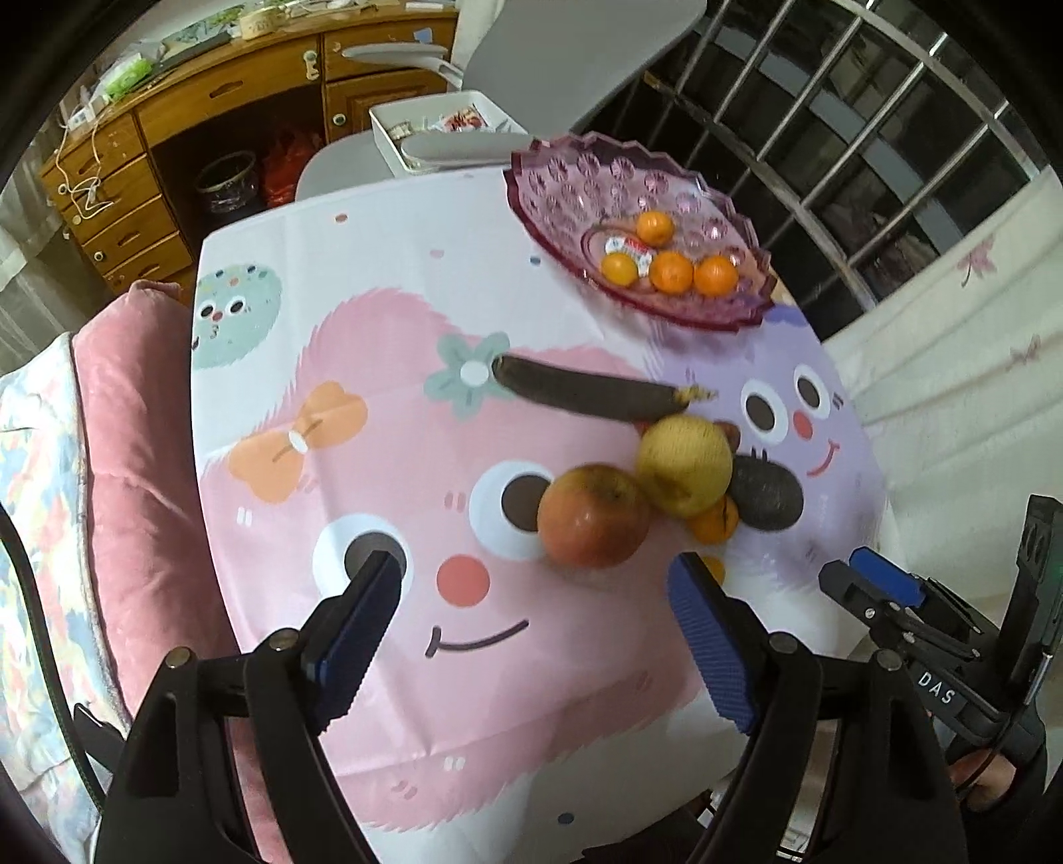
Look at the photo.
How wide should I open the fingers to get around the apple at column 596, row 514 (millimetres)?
around 71 mm
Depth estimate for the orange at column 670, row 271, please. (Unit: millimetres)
around 344 mm
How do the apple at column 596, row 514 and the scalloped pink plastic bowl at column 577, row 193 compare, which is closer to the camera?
the apple
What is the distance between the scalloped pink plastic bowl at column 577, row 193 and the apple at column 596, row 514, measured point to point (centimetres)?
around 34.1 cm
